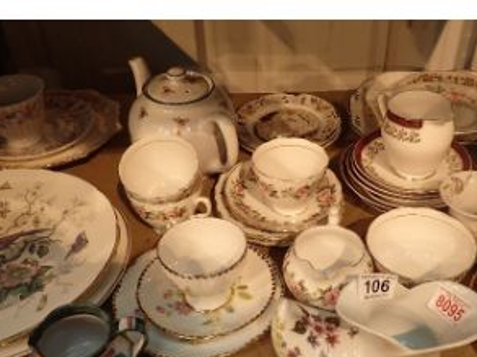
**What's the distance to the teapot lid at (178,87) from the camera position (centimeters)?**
95.0

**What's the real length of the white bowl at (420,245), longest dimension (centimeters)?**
11.1

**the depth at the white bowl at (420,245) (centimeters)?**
89.8

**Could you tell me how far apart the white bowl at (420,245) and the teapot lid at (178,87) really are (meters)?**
0.313

